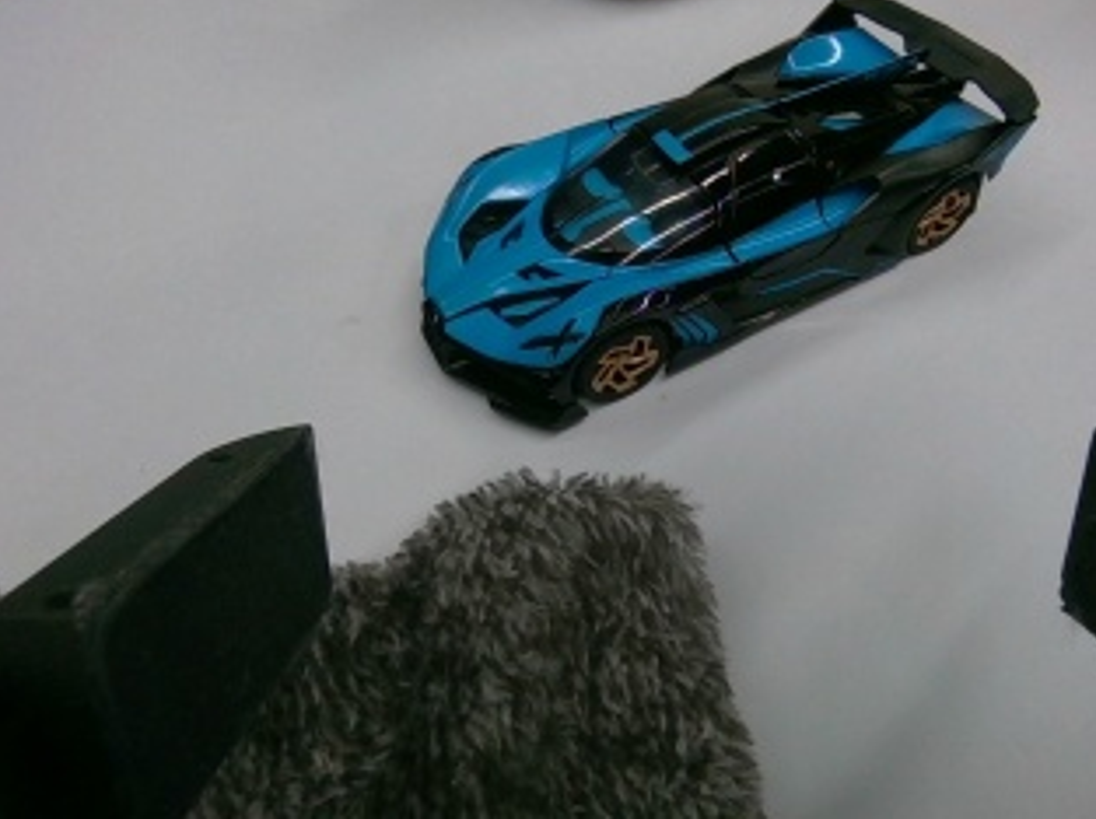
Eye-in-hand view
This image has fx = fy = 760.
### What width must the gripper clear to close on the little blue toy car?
5.8 centimeters

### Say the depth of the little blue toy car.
17.1 centimeters

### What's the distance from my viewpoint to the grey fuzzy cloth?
10.9 centimeters

